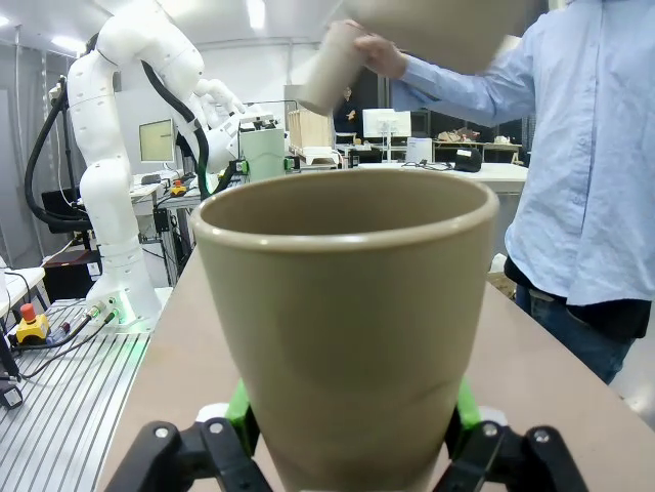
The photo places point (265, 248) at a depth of 6.4 centimetres.
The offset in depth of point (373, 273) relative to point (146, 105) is -292.8 centimetres.
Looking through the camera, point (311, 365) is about 7.4 centimetres away.
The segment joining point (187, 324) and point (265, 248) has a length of 56.2 centimetres.
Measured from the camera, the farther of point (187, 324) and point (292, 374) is point (187, 324).
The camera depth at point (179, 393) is 41.5 centimetres.
